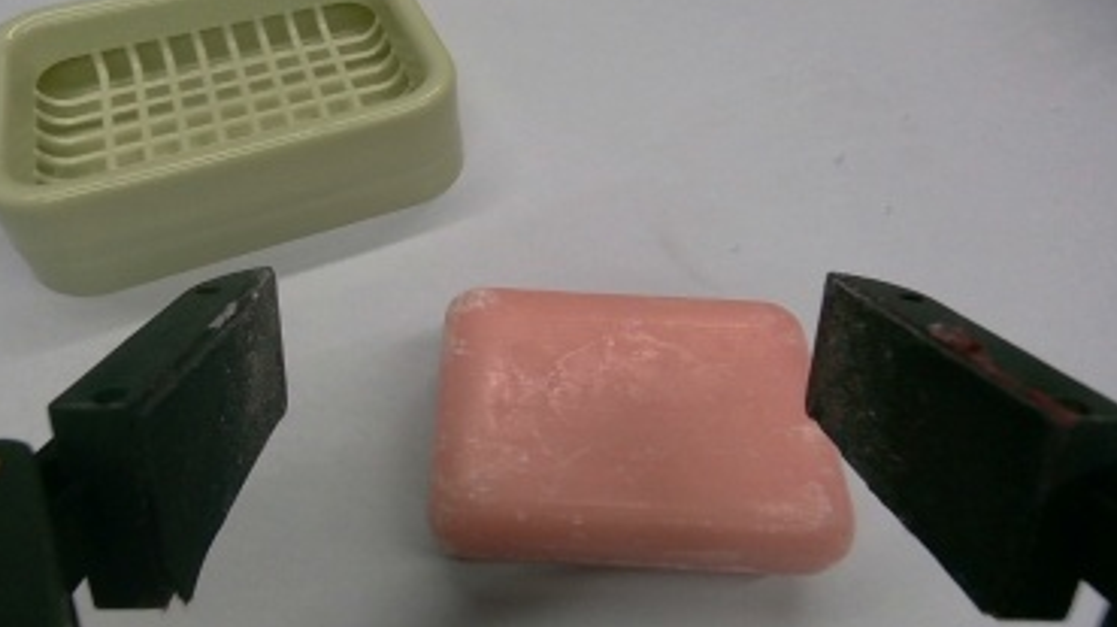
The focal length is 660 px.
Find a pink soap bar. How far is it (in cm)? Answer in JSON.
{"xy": [634, 452], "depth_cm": 11.9}
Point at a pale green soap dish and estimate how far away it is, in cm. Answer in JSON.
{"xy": [216, 116], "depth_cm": 18.7}
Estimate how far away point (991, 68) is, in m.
0.24
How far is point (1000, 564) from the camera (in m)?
0.06
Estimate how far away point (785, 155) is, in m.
0.21
